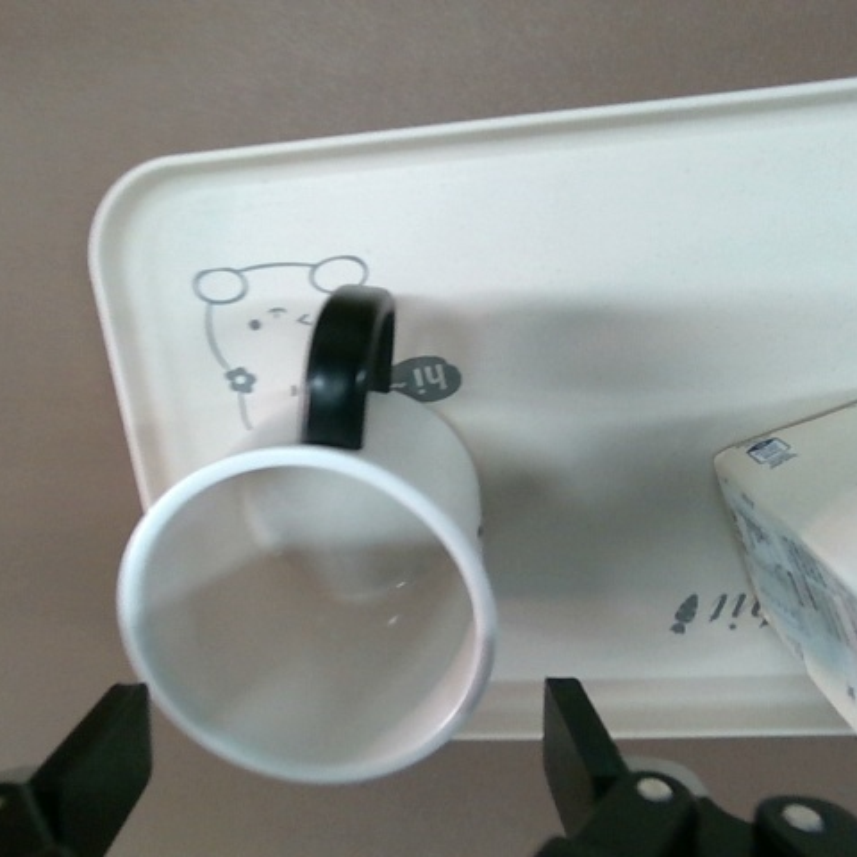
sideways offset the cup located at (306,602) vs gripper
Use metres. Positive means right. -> -0.021
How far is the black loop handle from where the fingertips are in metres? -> 0.086
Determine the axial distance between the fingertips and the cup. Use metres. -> 0.085
